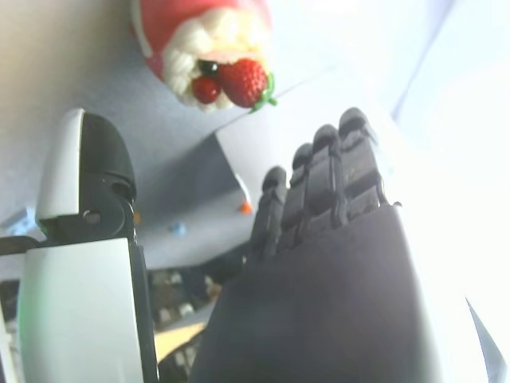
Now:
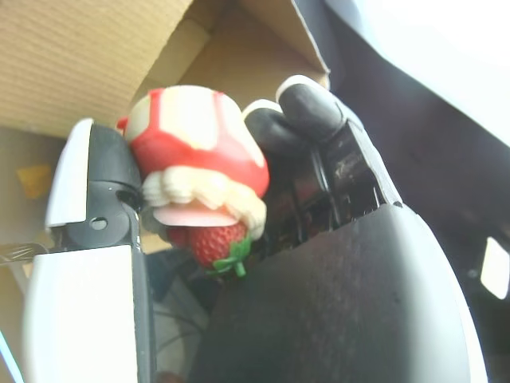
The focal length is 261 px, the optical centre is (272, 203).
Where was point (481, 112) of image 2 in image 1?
[462, 277]
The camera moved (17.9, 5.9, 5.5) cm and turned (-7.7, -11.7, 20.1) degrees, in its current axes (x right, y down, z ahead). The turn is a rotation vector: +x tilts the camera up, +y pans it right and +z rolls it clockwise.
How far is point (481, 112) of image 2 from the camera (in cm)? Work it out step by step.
Match in image 1: (462, 277)
Lens distortion: small
Without the rotation = (462, 277) rotated by (7.7, 11.7, -20.1) degrees = (567, 159)
Disparity in x = 567 - 481 = 86 px
Pixels from centre = 567 - 272 = 295 px
Depth = (focal length · move right - pixels from centre · move ahead) / disparity = (261 · 17.9 - 295 · 5.5) / 86 = (4671.9 - 1622.5) / 86 = 3049.4 / 86 = 35.5 cm
